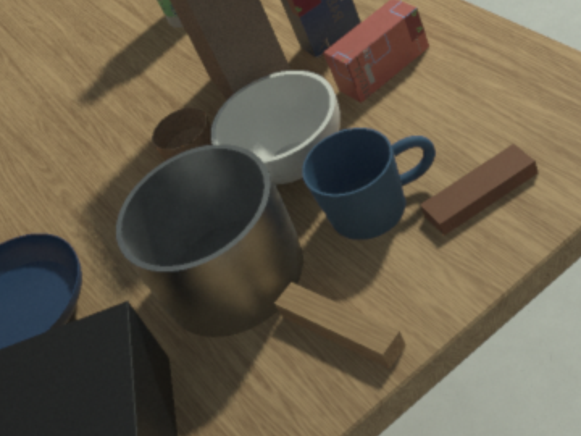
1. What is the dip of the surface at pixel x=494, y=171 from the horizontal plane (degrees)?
0°
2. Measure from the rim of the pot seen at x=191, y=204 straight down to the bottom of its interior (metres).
0.086m
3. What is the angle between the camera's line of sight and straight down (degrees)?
46°
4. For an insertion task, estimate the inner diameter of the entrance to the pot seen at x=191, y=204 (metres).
0.121m
